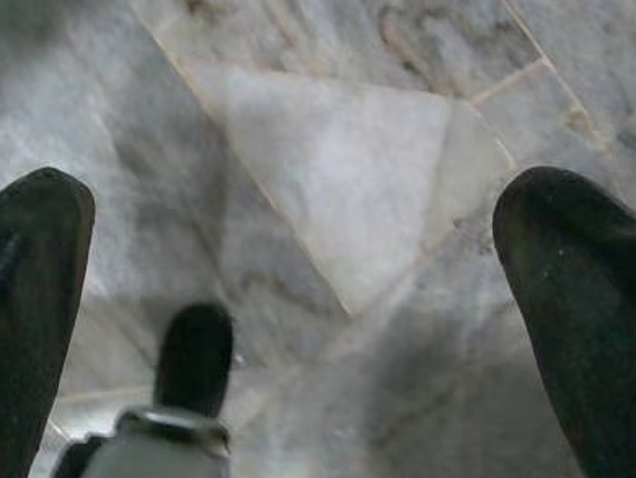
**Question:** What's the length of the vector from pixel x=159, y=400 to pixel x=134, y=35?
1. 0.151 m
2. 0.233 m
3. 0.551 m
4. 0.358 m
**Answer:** 4.

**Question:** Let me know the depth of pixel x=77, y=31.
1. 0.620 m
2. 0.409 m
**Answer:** 1.

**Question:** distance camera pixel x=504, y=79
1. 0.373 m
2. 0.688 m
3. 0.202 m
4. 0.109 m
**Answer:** 2.

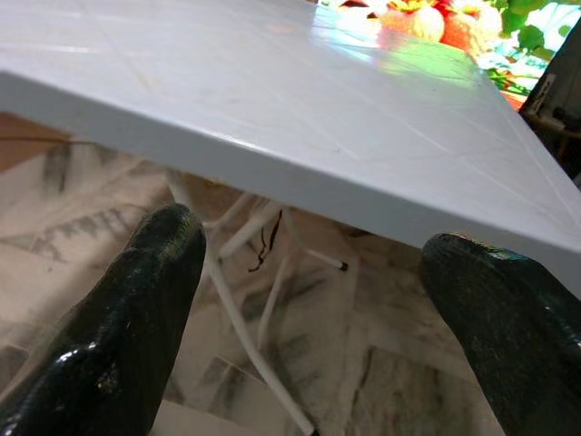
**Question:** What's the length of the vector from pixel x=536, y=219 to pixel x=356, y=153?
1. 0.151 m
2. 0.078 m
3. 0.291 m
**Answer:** 1.

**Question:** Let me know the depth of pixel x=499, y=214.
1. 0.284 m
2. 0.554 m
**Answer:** 1.

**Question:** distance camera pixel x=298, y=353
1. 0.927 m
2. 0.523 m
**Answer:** 1.

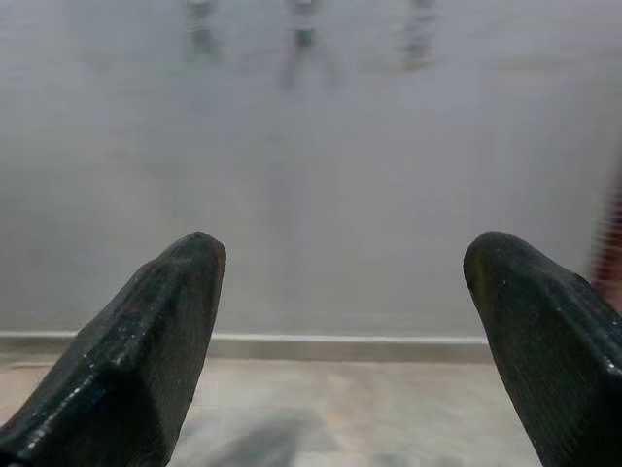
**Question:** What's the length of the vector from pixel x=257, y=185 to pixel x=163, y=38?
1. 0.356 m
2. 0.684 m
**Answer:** 1.

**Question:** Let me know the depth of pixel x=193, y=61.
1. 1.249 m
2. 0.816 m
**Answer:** 2.

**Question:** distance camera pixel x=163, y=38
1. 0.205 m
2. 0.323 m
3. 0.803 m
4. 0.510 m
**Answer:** 3.

